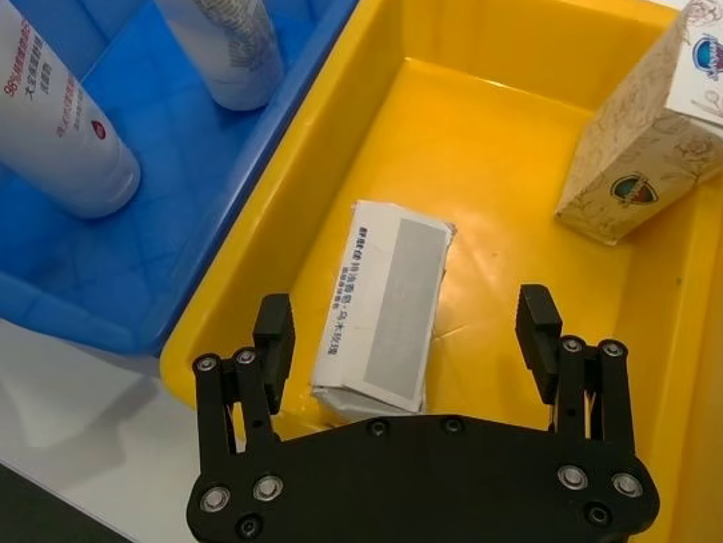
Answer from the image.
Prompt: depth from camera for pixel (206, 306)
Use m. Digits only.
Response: 0.195

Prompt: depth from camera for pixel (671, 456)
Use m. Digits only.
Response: 0.168

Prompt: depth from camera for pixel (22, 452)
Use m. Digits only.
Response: 0.256

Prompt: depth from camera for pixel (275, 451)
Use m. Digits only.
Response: 0.116

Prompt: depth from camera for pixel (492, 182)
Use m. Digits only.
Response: 0.281

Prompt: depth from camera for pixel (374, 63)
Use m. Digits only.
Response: 0.268

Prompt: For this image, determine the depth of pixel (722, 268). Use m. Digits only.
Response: 0.181

